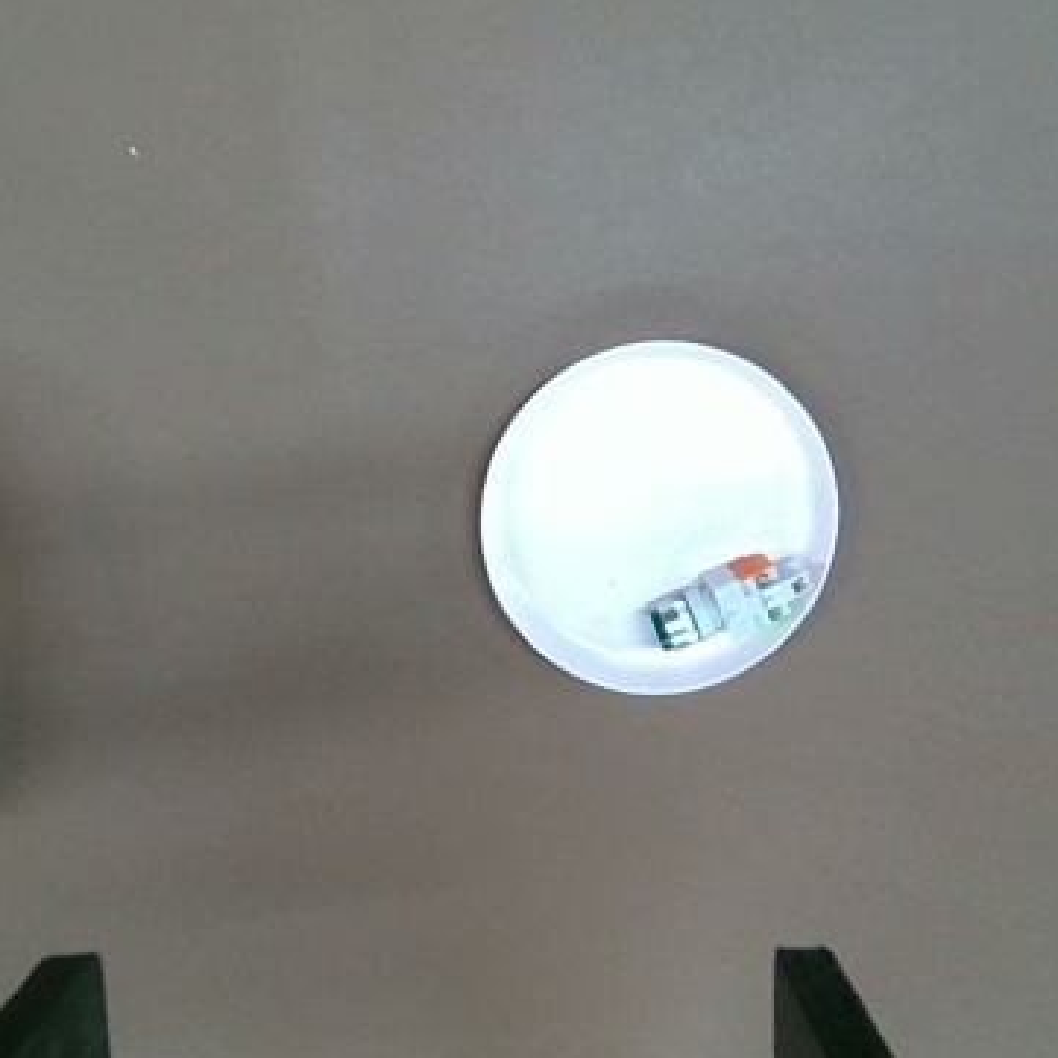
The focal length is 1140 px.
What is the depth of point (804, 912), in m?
0.651
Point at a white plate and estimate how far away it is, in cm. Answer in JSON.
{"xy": [657, 464], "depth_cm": 59.0}
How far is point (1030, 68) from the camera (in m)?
0.554
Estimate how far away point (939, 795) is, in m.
0.637
